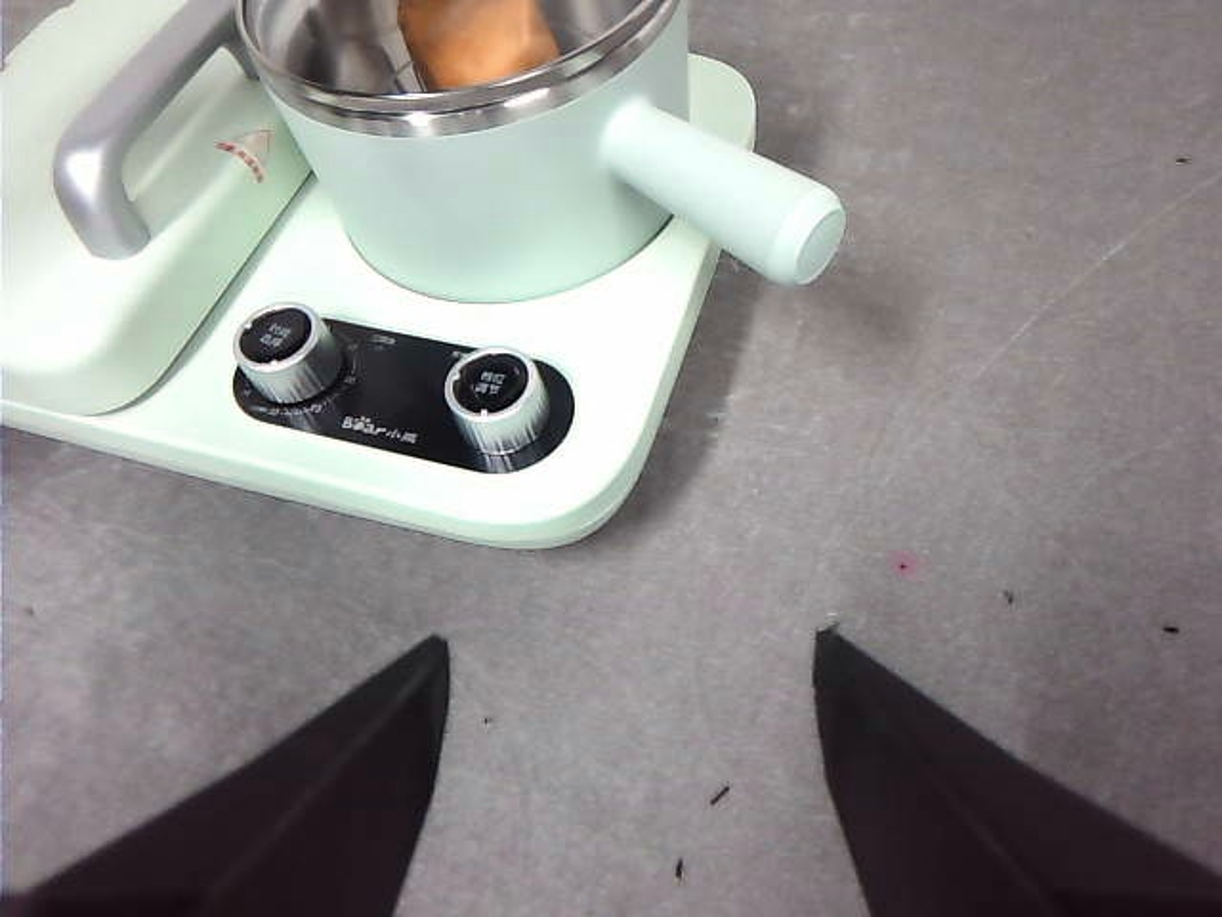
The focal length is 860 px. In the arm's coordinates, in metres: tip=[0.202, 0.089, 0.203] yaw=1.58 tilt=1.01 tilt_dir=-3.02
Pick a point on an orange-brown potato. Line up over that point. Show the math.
Orange-brown potato: pixel (470, 33)
Going straight down, the gripper lands at: (727, 895)
Error right in the image ≈ -0.061 m
Error up in the image ≈ 0.244 m
Image right, in the arm's axes = (cos(yaw), sin(yaw)) = (cos(1.58), sin(1.58)) = (-0.009, 1.000)
Image up, in the arm's axes = (-sin(yaw), cos(yaw)) = (-1.000, -0.009)
Move = error right × image right + error up × image up = -0.061 × (-0.009, 1.000) + 0.244 × (-1.000, -0.009) = (-0.243, -0.063) m
Target = tip + move = (0.202, 0.089) + (-0.243, -0.063) = (-0.041, 0.026) m
Length of the move = √((-0.243)² + (-0.063)²) = 0.251 m
Lined up before the move (within 0.02 m)? 0.251 ≥ 0.02, so no
